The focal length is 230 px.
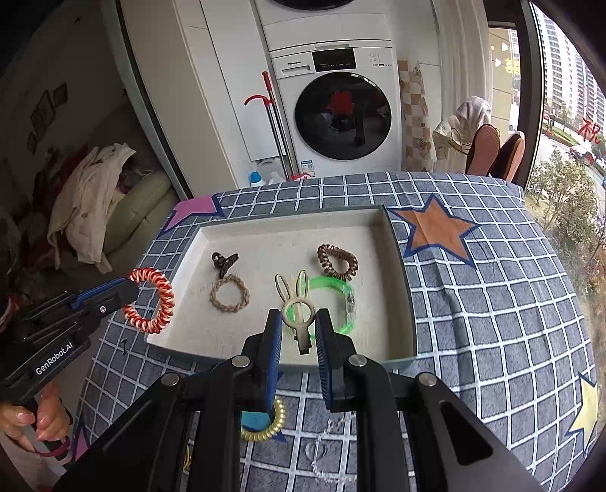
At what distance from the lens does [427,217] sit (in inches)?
12.26

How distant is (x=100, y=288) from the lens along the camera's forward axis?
133mm

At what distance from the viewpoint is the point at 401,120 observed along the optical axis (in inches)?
39.44

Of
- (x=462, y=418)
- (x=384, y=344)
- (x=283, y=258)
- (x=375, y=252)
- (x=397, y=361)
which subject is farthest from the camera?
(x=283, y=258)

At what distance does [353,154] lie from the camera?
45.10 inches

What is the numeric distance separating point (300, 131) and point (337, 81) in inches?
13.23

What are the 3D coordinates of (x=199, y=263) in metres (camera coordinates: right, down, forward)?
(-0.152, 0.007, 0.343)

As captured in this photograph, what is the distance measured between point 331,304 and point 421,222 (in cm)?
18.8

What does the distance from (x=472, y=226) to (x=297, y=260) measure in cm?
27.4

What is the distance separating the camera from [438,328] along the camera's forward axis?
0.20 metres

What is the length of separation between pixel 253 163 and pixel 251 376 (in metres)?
1.38

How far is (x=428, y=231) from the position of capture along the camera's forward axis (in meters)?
0.29

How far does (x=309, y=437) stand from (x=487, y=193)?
478mm

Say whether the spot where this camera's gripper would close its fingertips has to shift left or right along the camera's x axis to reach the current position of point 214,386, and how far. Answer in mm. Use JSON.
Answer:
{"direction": "left", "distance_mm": 26}

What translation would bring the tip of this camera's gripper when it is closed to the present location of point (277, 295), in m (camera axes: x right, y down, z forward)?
(-0.023, 0.007, 0.141)

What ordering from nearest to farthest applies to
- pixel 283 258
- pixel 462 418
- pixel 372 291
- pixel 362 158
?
pixel 462 418
pixel 372 291
pixel 283 258
pixel 362 158

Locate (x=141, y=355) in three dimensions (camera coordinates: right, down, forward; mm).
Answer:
(-211, 132, 247)

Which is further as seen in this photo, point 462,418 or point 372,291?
point 372,291

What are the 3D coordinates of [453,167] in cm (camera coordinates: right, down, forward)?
(65.7, -38.0, 75.7)

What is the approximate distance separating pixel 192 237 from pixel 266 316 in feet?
0.61

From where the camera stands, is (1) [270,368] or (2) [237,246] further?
(2) [237,246]

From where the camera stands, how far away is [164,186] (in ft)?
3.29

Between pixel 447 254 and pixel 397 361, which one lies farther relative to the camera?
pixel 447 254

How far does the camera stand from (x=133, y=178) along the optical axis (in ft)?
3.04

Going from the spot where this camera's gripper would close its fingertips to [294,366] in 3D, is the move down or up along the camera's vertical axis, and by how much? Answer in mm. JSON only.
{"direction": "down", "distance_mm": 54}

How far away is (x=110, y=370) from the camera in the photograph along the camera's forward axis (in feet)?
0.78

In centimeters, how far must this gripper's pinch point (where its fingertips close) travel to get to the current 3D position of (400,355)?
12.5
